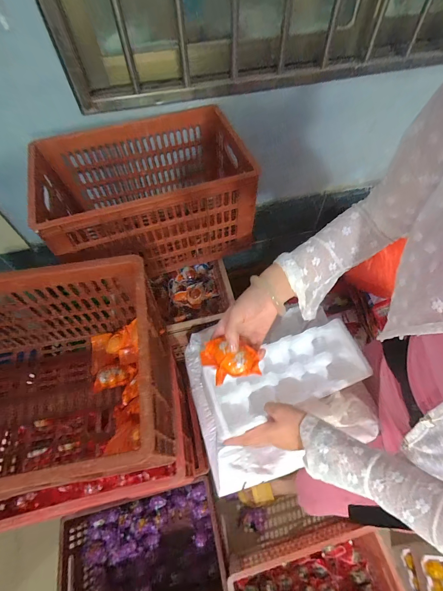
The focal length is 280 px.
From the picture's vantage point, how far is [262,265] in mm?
1365

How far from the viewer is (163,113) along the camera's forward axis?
712 mm

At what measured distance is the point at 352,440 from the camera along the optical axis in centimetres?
38.3

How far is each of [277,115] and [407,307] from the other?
72.9 centimetres

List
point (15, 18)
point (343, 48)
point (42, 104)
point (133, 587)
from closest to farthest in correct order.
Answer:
point (15, 18)
point (42, 104)
point (343, 48)
point (133, 587)

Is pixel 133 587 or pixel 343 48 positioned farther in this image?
pixel 133 587

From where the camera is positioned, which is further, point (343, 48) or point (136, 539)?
point (136, 539)

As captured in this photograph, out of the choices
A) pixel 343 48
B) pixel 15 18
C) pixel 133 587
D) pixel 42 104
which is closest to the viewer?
pixel 15 18

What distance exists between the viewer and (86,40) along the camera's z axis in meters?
0.600

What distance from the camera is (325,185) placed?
42.40 inches

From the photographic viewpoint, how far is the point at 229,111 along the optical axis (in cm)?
75.0

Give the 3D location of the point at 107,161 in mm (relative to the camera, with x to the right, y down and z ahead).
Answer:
(-303, -356, 748)

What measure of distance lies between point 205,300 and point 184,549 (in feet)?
2.914

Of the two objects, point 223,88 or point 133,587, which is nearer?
point 223,88

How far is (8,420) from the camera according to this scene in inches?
22.24

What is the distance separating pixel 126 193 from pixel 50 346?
19.16 inches

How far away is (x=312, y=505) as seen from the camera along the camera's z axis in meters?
0.853

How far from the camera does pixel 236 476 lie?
1.664 feet

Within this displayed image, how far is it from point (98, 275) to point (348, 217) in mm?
406

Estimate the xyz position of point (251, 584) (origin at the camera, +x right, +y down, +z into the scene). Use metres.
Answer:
(0.101, 0.956, 0.933)

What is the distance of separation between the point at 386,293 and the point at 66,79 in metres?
1.215

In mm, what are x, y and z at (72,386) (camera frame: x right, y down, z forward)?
(-320, 195, 605)

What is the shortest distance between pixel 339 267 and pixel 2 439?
2.258 feet
